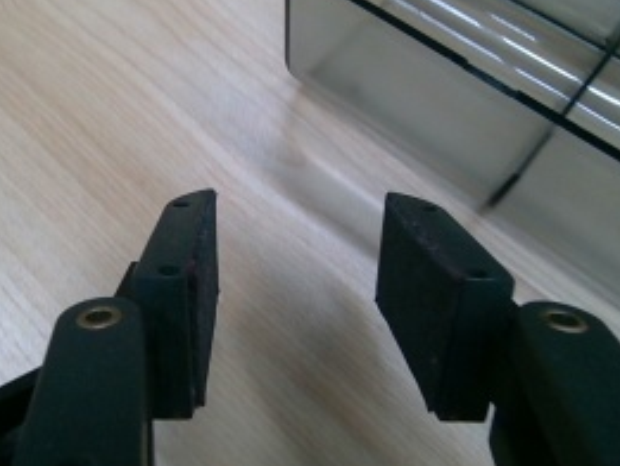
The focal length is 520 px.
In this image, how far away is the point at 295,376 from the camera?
11.4 centimetres

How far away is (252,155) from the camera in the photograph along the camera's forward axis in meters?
0.14

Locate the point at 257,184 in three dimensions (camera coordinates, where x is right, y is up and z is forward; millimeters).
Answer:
(-14, 13, 132)

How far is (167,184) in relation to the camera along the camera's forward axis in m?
0.13

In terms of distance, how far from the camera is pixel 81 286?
118mm

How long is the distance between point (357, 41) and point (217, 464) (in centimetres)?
9.2

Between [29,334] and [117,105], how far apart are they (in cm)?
6.5

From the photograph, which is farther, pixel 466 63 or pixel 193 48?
pixel 193 48

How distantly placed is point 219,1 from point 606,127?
0.12 meters

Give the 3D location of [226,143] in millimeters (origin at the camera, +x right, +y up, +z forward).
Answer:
(-22, 24, 136)

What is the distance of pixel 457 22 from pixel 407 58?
0.07m

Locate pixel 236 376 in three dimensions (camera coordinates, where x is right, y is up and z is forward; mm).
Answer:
(-16, -31, 113)

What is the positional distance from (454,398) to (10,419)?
0.06 meters

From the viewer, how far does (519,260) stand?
0.424 ft

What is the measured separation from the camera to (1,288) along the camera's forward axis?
0.12m

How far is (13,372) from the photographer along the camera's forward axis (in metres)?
0.11

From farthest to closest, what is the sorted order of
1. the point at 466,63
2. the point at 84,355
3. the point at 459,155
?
the point at 459,155 > the point at 466,63 > the point at 84,355

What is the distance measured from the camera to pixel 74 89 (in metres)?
0.14

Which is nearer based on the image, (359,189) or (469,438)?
(469,438)

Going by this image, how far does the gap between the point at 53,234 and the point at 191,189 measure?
0.04 metres

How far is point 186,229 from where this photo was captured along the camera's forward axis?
8.5 centimetres

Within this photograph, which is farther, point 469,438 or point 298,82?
point 298,82

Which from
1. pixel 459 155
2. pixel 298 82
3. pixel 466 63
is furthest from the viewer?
pixel 298 82
